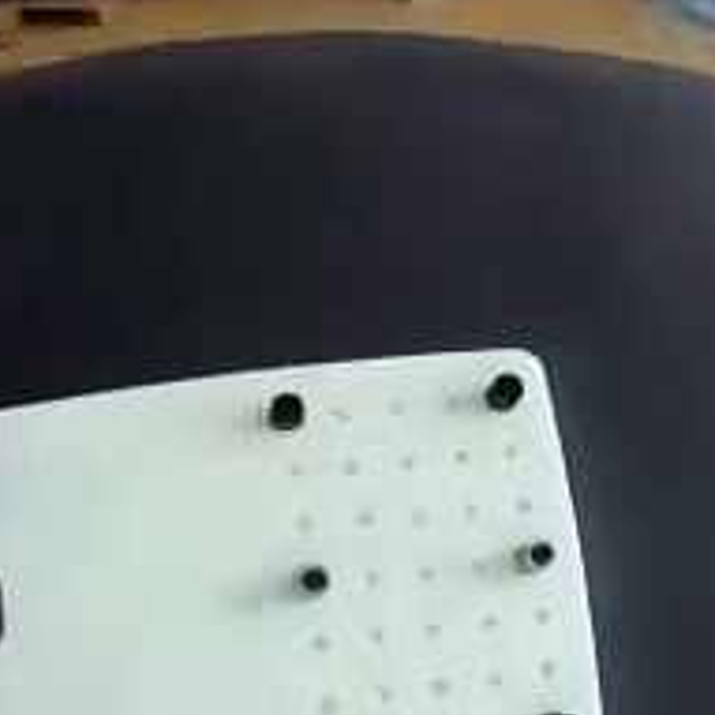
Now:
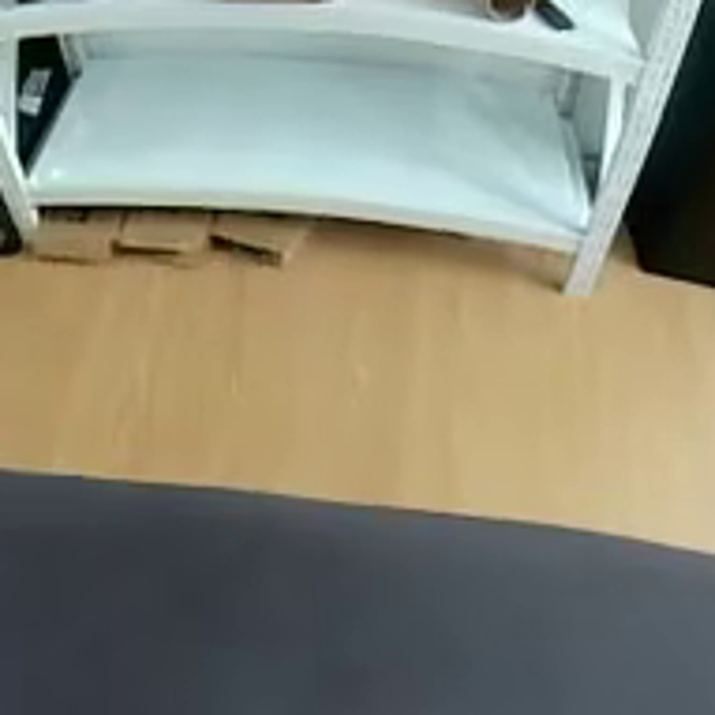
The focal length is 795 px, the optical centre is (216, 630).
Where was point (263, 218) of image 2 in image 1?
out of view
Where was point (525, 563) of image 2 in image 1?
[276, 66]
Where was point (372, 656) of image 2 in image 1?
[85, 188]
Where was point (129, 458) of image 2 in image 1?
out of view
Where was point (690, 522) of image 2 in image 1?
hidden
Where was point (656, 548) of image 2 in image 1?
[454, 39]
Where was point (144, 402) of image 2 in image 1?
out of view
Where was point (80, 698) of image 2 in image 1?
out of view
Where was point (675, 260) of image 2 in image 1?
out of view
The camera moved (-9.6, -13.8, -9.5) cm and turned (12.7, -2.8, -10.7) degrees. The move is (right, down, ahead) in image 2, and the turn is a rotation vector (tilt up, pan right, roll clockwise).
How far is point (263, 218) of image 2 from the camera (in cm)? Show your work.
Match in image 1: out of view, so can't triangulate
Depth by eye ≈ 142.3 cm
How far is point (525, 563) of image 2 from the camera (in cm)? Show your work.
Match in image 1: (276, 66)
Lens distortion: too large to triangulate
Depth by eye ≈ 43.6 cm
